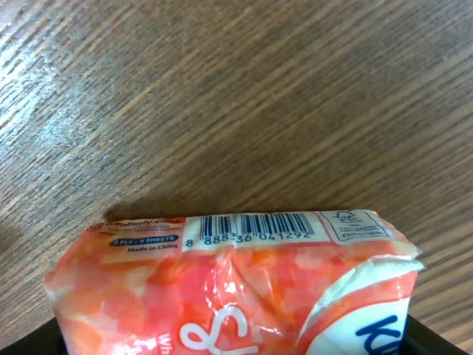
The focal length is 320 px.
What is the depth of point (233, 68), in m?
0.07
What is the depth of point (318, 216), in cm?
8.0
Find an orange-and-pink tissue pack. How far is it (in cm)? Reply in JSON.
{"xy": [238, 286], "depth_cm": 6.2}
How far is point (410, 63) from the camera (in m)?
0.07
